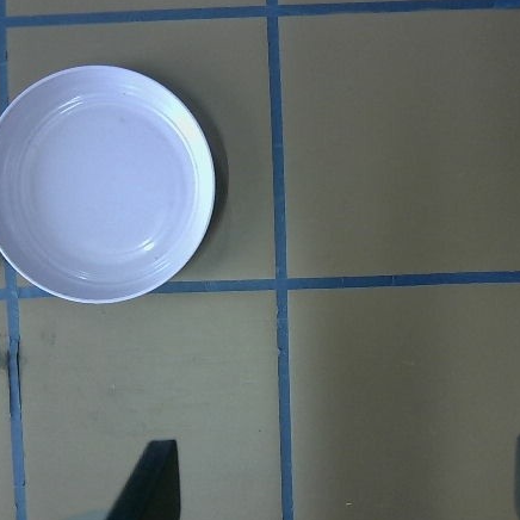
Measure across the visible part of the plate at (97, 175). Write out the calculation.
True span ≈ 19.8 cm
Opposite edges: (97, 66), (97, 302)
Apparent span = 302 − 66 = 236 px
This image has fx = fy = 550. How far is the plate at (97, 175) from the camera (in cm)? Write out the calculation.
Distance from the camera = focal length × true span ÷ apparent span = 550 × 19.8 ÷ 236 = 46.1 cm
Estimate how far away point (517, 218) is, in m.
0.48
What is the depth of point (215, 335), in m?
0.49
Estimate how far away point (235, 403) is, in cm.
48.8
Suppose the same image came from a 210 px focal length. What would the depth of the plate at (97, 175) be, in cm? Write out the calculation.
Distance from the camera = focal length × true span ÷ apparent span = 210 × 19.8 ÷ 236 = 17.6 cm
